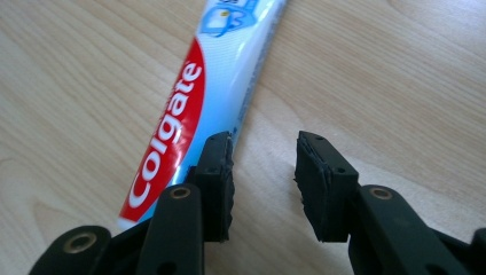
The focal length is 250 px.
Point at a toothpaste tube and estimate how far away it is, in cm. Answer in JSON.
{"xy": [208, 102], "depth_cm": 12.0}
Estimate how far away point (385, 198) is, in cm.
6.6
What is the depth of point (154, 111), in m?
0.153
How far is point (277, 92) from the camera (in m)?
0.147
